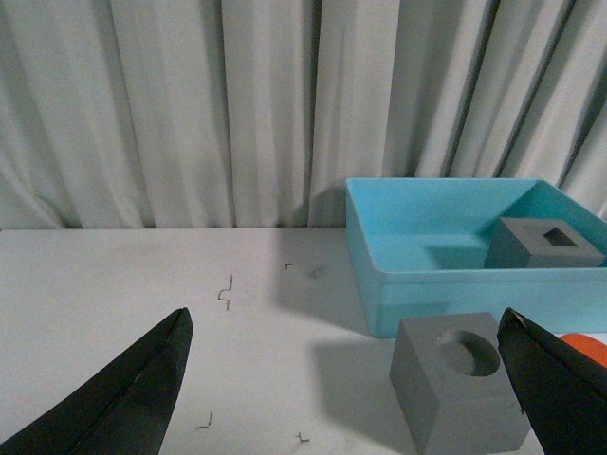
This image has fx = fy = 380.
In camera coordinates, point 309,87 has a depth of 514 millimetres.
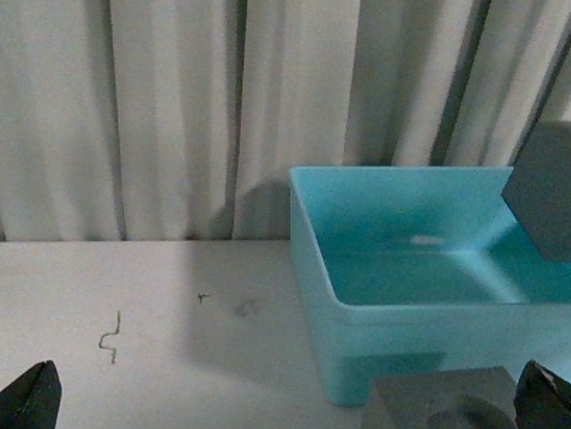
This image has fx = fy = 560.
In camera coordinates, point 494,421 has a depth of 333 millimetres.
